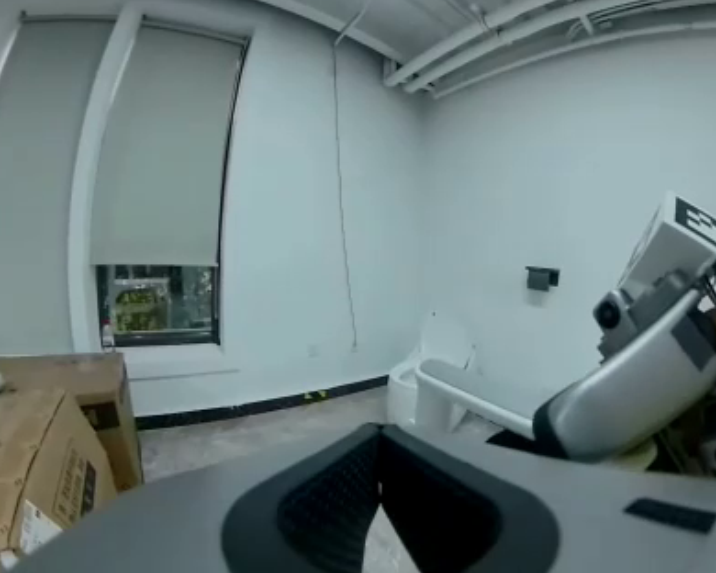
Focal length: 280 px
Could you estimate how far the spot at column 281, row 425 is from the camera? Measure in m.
roughly 1.59m
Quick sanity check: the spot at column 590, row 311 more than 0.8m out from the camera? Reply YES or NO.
YES
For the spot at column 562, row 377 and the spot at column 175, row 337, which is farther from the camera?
the spot at column 175, row 337
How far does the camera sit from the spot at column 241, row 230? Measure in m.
roughly 1.58m
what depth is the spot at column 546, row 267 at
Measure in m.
roughly 1.46m
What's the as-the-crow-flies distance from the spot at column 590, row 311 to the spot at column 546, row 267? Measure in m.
roughly 0.37m
